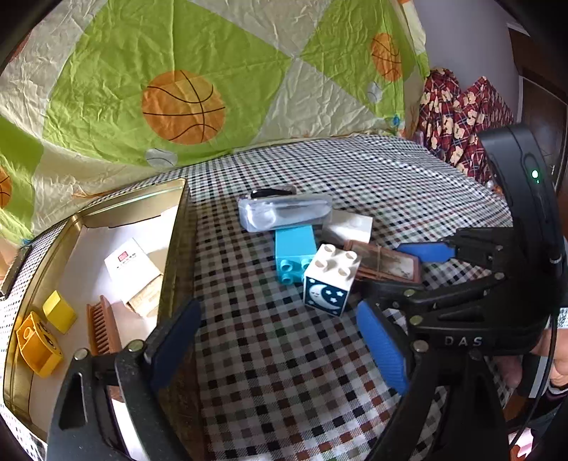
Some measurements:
Question: Which is closer to where the photo was taken from, point (337, 283) or point (207, 243)? Reply in plain English.
Answer: Measured from the camera, the closer of point (337, 283) and point (207, 243) is point (337, 283).

Question: Give the depth of point (168, 289) relative to the camera. Reply in plain English.
Answer: The camera sees point (168, 289) at a depth of 12.0 cm.

Question: Give me the range from the camera to point (317, 369). Reply in plain English.
Answer: The distance from the camera to point (317, 369) is 12.0 cm.

Question: whats closer to the camera point (144, 346) or point (342, 247)
Reply in plain English.
Answer: Out of point (144, 346) and point (342, 247), closest to the camera is point (144, 346).

Question: Give me the depth of point (179, 139). Reply in plain English.
Answer: Along the camera's viewing axis, point (179, 139) is 34.6 cm out.

